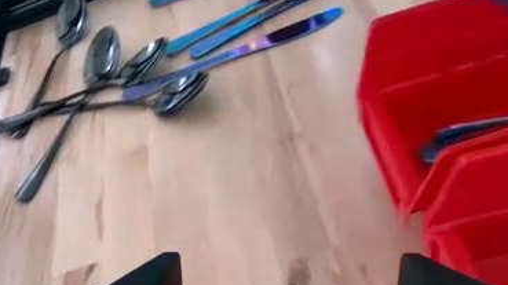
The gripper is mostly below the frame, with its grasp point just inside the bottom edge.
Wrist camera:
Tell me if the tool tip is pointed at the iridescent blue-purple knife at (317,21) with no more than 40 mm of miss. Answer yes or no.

No

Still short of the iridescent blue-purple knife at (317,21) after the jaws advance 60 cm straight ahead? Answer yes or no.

No

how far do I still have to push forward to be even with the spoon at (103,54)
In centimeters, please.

37.9 cm

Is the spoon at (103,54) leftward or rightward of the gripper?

Left

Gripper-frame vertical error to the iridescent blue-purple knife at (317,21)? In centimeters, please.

6.2 cm up

